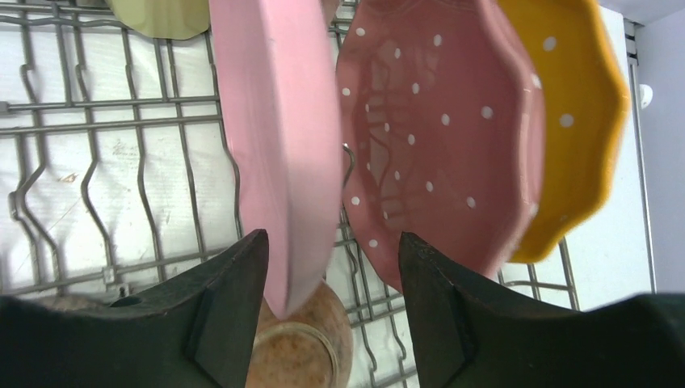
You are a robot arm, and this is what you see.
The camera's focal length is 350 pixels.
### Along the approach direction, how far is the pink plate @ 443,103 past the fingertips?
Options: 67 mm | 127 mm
67 mm

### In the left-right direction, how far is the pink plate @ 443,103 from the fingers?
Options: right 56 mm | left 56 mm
right 56 mm

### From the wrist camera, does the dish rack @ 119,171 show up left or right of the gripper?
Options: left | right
left

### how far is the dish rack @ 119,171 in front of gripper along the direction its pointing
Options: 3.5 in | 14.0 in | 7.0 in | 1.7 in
3.5 in

